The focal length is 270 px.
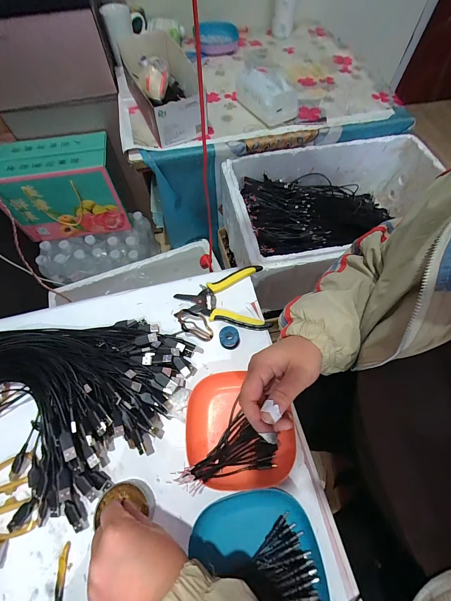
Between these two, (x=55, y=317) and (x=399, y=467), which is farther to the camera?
(x=55, y=317)

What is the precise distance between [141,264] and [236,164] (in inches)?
16.08

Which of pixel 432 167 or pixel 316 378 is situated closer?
pixel 316 378

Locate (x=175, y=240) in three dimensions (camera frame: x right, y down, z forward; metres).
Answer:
(-0.161, -0.191, 0.863)

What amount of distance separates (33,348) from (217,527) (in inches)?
13.59

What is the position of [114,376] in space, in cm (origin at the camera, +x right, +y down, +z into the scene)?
(-15.5, 10.7, 37.7)

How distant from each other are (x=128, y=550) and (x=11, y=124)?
963mm

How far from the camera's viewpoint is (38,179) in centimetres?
69.3

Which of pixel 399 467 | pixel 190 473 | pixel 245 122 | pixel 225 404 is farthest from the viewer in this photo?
pixel 245 122

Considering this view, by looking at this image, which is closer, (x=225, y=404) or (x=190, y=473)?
(x=190, y=473)

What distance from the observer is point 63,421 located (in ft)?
1.11

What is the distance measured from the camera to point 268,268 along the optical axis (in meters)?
0.52

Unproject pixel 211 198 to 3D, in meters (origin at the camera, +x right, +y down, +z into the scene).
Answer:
(-0.039, -0.292, 0.772)

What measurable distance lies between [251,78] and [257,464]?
78.0 centimetres

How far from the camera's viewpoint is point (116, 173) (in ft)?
2.86

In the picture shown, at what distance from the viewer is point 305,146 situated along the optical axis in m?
0.67

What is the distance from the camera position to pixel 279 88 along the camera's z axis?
604 millimetres

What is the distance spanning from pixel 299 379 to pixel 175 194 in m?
0.61

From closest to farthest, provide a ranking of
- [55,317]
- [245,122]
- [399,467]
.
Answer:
[399,467]
[55,317]
[245,122]

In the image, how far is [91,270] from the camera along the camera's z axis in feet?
2.96

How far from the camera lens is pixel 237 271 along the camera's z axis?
0.48m

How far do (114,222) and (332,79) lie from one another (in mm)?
755

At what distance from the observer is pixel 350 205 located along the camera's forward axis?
2.218ft
